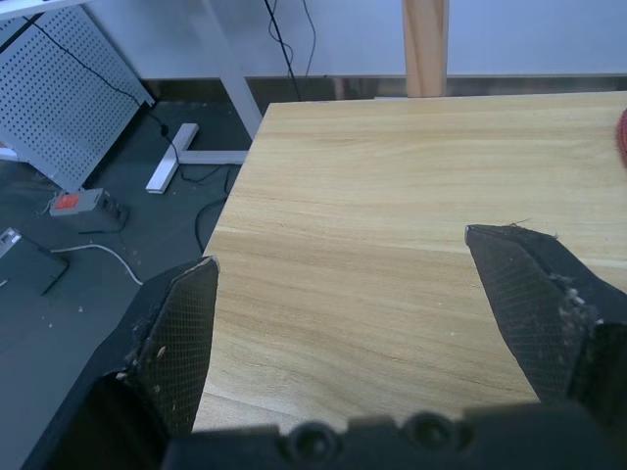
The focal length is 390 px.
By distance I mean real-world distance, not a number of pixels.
How much distance lies between the spot at [132, 122] and the spot at [170, 349], point to point? Answer: Going straight from the spot at [132, 122] to the spot at [170, 349] covers 1718 mm.
depth of the spot at [477, 391] Answer: Along the camera's viewing axis, the spot at [477, 391] is 145 mm out.
Of the spot at [505, 149] and the spot at [410, 101], which lies nearer to the camera? Answer: The spot at [505, 149] and the spot at [410, 101] differ in depth, and the closer of them is the spot at [505, 149].
Looking at this photo, what's the depth of the spot at [170, 349]? Answer: The distance between the lens and the spot at [170, 349] is 72 mm.
How long would a straight line from the spot at [410, 101] to the spot at [477, 391] be? Answer: As the crow flies, the spot at [410, 101] to the spot at [477, 391] is 169 mm.
